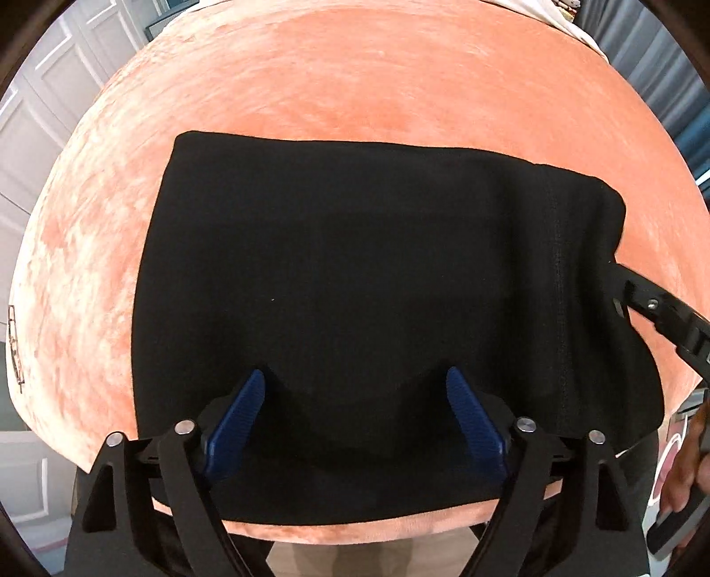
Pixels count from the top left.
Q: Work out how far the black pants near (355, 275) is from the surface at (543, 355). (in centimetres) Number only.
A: 10.9
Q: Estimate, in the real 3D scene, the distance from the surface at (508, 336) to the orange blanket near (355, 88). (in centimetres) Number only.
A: 20.0
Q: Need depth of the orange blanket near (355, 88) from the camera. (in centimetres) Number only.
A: 16.5
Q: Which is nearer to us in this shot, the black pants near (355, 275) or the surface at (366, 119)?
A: black pants near (355, 275)
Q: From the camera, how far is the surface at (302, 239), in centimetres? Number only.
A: 12.6
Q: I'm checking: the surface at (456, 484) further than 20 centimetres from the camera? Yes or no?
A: no
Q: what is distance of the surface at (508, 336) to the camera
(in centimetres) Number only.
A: 12.4
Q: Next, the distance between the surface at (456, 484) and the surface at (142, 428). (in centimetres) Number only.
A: 16.3
